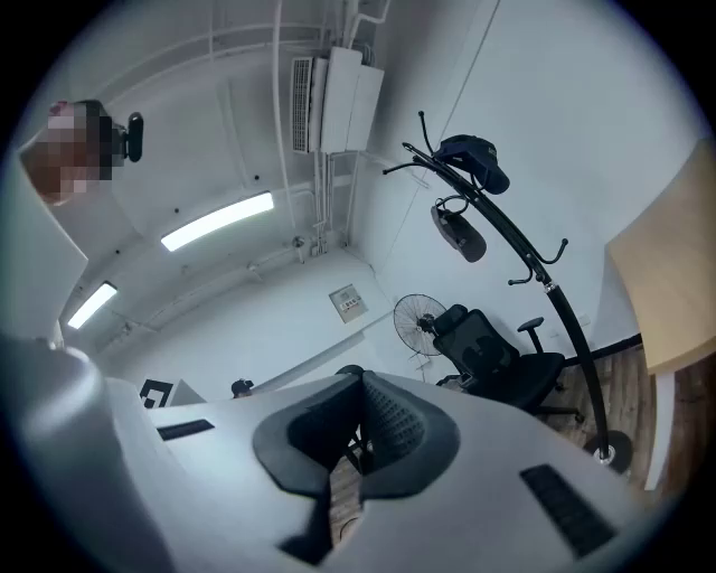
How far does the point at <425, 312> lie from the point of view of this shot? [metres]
About 1.99 m
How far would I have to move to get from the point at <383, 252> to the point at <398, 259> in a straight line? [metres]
About 0.37 m
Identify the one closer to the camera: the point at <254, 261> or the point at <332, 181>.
The point at <332, 181>
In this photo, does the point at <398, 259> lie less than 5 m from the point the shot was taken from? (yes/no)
Yes
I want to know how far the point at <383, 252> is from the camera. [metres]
About 2.71 m
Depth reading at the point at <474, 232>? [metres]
About 0.66 m
